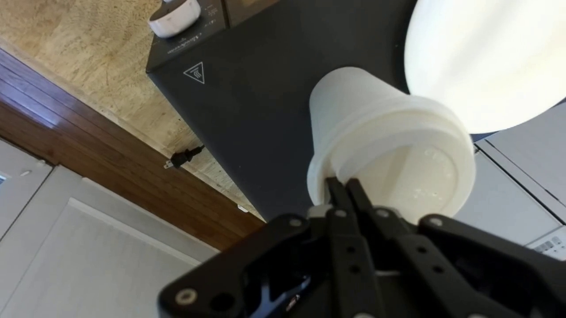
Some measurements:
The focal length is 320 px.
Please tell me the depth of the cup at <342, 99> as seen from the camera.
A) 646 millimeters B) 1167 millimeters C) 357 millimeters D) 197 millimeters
D)

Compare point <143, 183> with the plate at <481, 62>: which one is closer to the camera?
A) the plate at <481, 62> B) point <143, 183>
A)

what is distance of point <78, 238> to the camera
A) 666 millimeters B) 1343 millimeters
B)

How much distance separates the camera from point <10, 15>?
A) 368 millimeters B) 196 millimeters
A)

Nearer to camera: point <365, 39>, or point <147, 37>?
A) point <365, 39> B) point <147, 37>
A)

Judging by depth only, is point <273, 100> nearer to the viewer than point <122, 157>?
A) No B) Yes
B)

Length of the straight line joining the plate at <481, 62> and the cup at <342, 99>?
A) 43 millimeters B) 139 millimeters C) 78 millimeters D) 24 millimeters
B)

